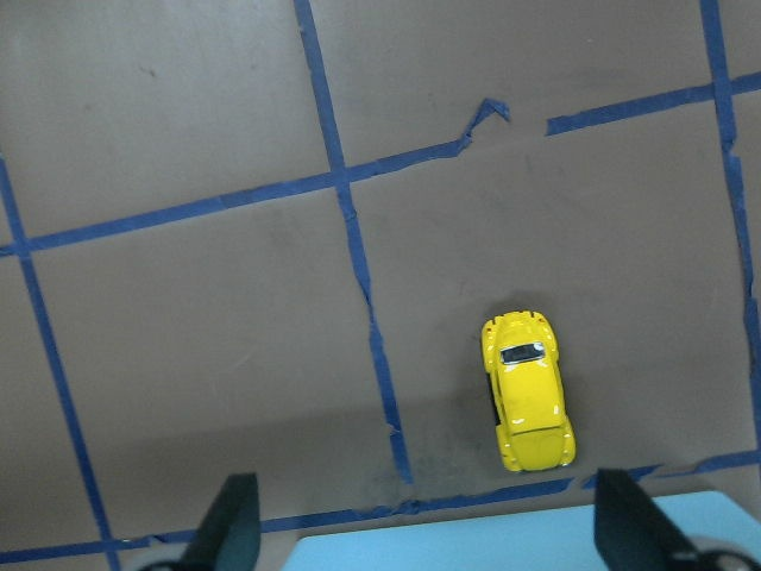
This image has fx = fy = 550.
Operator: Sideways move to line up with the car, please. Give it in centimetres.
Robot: 8.1 centimetres to the right
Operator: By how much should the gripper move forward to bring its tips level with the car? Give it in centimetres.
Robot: 17.4 centimetres
